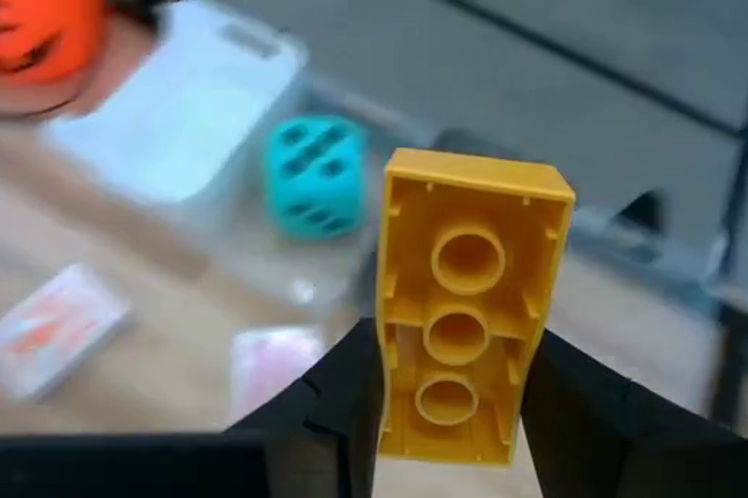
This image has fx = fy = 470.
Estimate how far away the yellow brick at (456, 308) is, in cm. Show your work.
Actual span ~ 3.2 cm
Endpoints: (376, 300), (547, 318)
Span in the image = sqrt((547 - 376)**2 + (318 - 300)**2) = 172 px
Distance = focal length * actual span / span in the image = 470 * 3.2 / 172 = 8.7 cm
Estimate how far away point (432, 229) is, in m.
0.090
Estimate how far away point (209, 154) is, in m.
0.464
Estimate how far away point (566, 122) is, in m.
1.630
